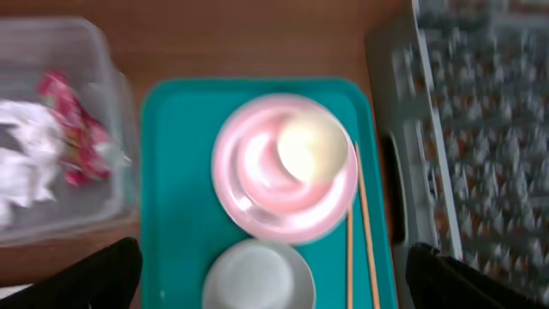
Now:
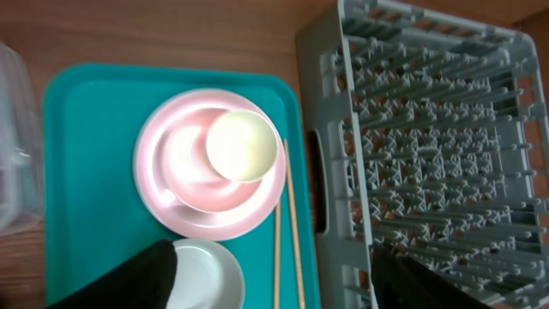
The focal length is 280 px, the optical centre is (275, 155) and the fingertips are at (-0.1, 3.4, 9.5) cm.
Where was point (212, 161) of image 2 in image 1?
[284, 163]
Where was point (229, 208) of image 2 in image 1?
[301, 209]
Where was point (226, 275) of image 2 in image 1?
[297, 279]
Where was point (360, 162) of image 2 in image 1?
[444, 166]
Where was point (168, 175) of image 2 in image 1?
[243, 179]
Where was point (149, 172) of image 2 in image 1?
[225, 176]
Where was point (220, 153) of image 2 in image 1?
[291, 155]
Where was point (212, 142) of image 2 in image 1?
[284, 144]
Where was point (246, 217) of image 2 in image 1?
[318, 220]
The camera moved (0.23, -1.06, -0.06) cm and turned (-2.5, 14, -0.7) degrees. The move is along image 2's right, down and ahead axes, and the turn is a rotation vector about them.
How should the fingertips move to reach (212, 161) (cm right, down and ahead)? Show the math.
Same point in image 1: (284, 163)
Lens distortion: small
With the camera's turn undone = (284, 163) rotated by (2.5, -14, 0.7) degrees = (215, 150)
Parallax in y = 150 - 161 = -11 px
Pixels from centre = 150 - 155 = -5 px
Depth = (focal length * move down - pixels from centre * move ahead) / parallax = (280 * (-1.06) - (-5) * (-0.06)) / (-11) = (-296.8 - 0.3) / (-11) = -297.1 / (-11) = 27.0 cm
Right of the camera = (x - centre x) * depth / focal length = (212 - 275) * 27.0 / 280 = -6.1 cm
Down from the camera = (y - centre y) * depth / focal length = (161 - 155) * 27.0 / 280 = 0.6 cm
From the fingertips = (right, down, depth) - fingertips = (-6.1, 0.6, 27.0) - (-0.1, 3.4, 9.5) = (-6.0, -2.8, 17.5) cm
Is that point where the fingertips would close? no
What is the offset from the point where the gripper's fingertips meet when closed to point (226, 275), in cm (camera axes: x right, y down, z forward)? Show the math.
Same point in image 1: (297, 279)
Lens distortion: small
With the camera's turn undone = (297, 279) rotated by (2.5, -14, 0.7) degrees = (227, 266)
Parallax in y = 266 - 275 = -9 px, too small to triangulate
Depth ~ 32.8 cm
Right of the camera = (x - centre x) * depth / focal length = (226 - 275) * 32.8 / 280 = -5.7 cm
Down from the camera = (y - centre y) * depth / focal length = (275 - 155) * 32.8 / 280 = 14.1 cm
From the fingertips = (right, down, depth) - fingertips = (-5.7, 14.1, 32.8) - (-0.1, 3.4, 9.5) = (-5.6, 10.7, 23.3) cm
Is that point where the fingertips would close? no
